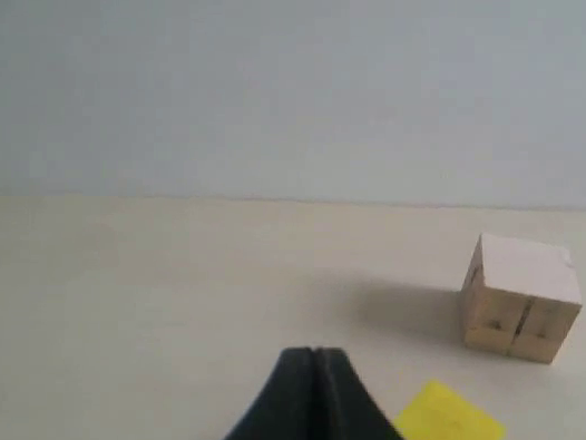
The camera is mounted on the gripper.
Depth-wise, along the approach, the small wood cube at (520, 292) lies in front of the fingers by 312 millimeters.
For the fingers to line up with the small wood cube at (520, 292), the hand should shift 171 millimeters to the right.
